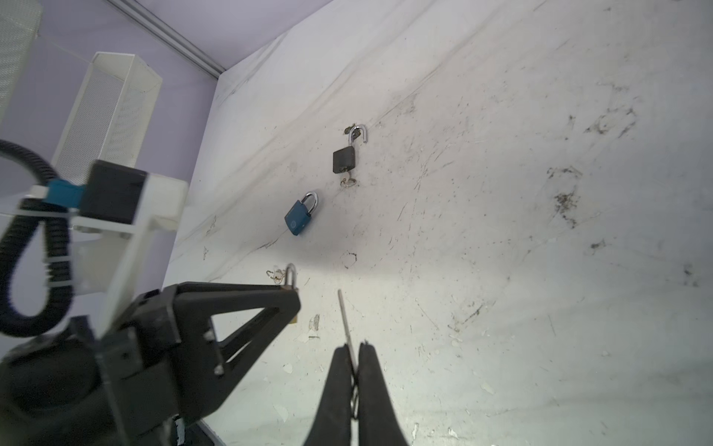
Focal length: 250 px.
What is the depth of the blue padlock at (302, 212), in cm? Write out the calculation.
Real size ≈ 6.2 cm
Edge pixels: (289, 229), (316, 194)
Size in pixels = sqrt((316 - 289)^2 + (229 - 194)^2) = 44 px
Depth = focal length * real size / size in pixels = 250 * 6.2 / 44 = 35.2 cm
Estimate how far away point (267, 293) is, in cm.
18.0
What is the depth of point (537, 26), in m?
0.246
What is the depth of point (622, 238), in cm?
17.8
